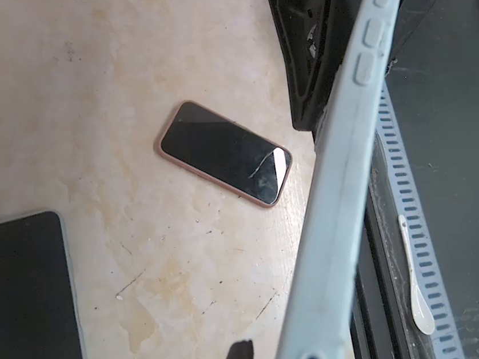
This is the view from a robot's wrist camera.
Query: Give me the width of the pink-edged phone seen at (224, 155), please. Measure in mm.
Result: 73
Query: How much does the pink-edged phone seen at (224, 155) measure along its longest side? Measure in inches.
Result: 6.0
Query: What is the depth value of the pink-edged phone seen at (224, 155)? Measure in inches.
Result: 17.7
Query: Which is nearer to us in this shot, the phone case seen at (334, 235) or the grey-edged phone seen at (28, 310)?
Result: phone case
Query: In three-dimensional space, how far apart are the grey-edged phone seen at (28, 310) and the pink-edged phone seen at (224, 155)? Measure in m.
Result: 0.234
